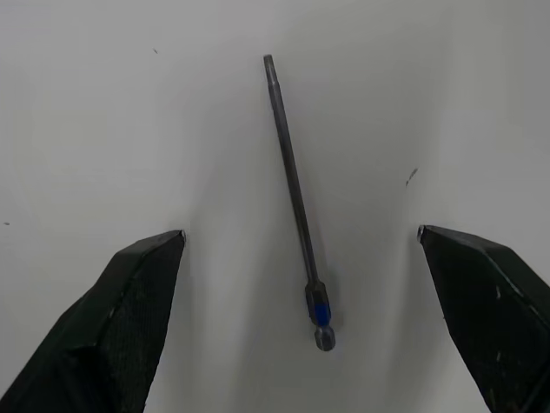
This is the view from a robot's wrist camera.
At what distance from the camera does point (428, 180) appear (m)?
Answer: 0.107 meters
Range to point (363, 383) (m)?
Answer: 0.113 meters
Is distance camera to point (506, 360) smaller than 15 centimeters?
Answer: yes
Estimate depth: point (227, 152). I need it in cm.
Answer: 10.3 centimeters
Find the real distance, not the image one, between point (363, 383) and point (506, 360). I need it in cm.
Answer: 5.8 centimeters
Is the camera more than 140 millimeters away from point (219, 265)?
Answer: no
